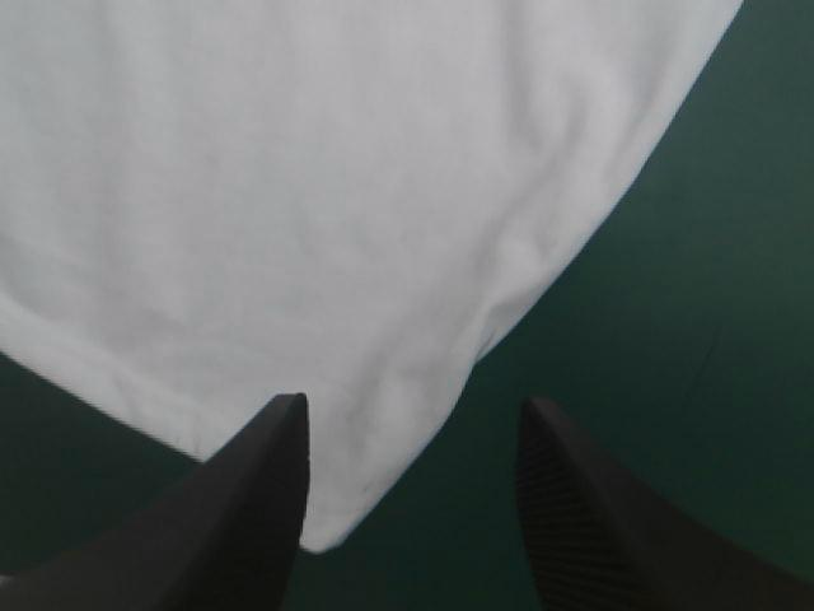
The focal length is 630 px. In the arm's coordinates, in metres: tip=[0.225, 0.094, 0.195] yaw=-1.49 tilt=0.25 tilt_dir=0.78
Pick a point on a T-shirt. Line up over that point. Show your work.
T-shirt: at (318, 191)
Going straight down, the gripper lands at: (456, 318)
Error right in the picture ≈ -0.051 m
Error up in the picture ≈ 0.043 m
Picture right, in the arm's axes = (cos(yaw), sin(yaw)) = (cos(-1.49), sin(-1.49)) = (0.081, -0.997)
Picture up, in the arm's axes = (-sin(yaw), cos(yaw)) = (0.997, 0.081)
Move = error right * picture right + error up * picture up = -0.051 * (0.081, -0.997) + 0.043 * (0.997, 0.081) = (0.039, 0.054) m
New position = tip + move = (0.225, 0.094) + (0.039, 0.054) = (0.264, 0.148) m
Distance to move = sqrt(0.039^2 + 0.054^2) = 0.067 m
Lined up before the move (within 0.02 m)? 0.067 >= 0.02, so no
